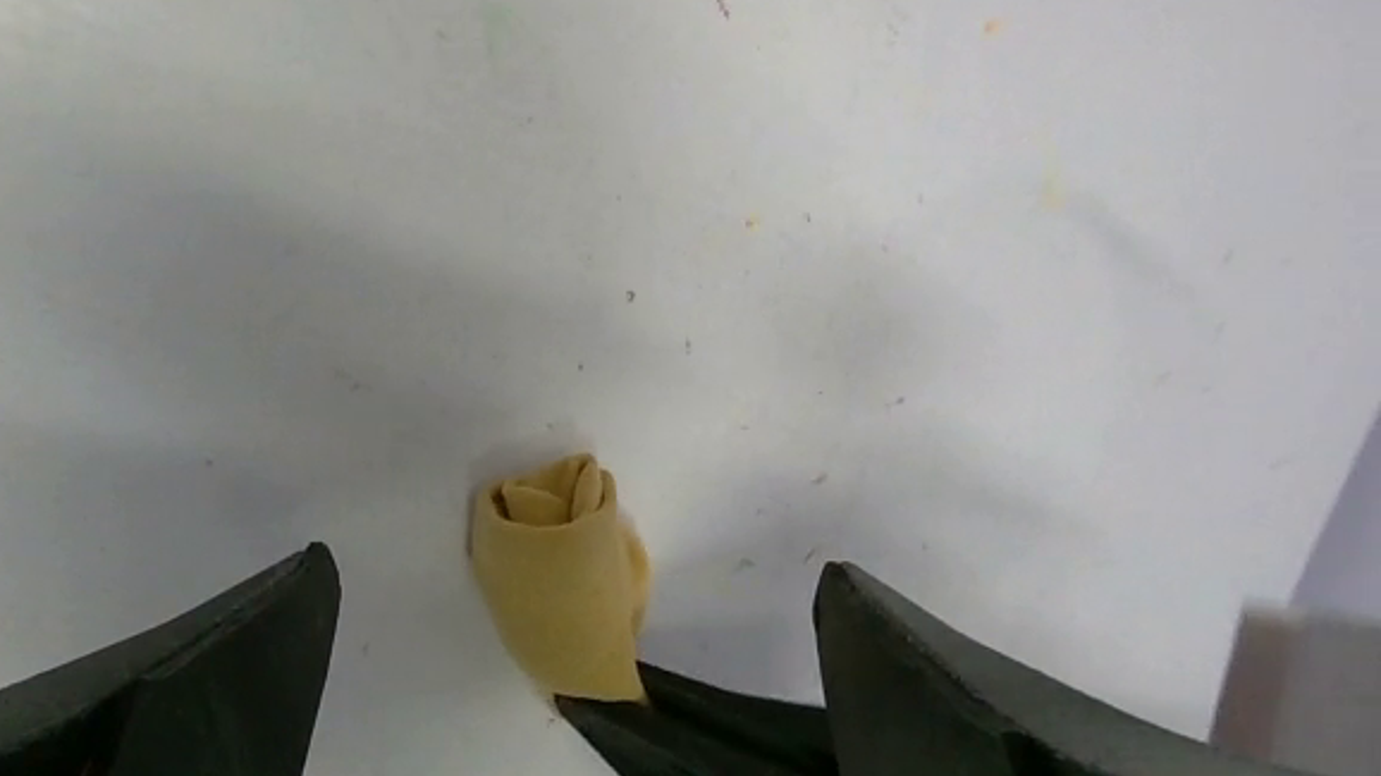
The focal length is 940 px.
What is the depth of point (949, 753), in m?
0.091
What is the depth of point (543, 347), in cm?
23.6
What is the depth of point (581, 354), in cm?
24.3
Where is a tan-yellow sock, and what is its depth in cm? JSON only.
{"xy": [560, 567], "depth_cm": 22.6}
